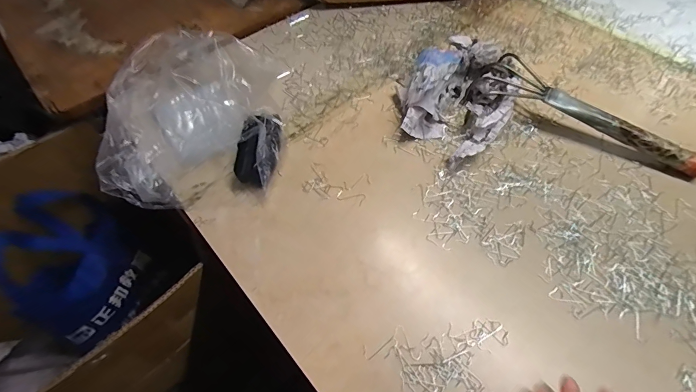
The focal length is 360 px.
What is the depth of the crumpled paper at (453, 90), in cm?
52.6
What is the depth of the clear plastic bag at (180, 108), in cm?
50.1
